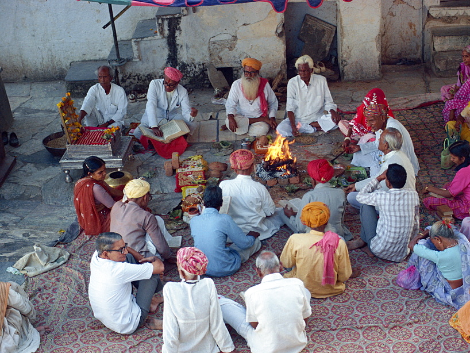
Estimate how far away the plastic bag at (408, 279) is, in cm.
525.8
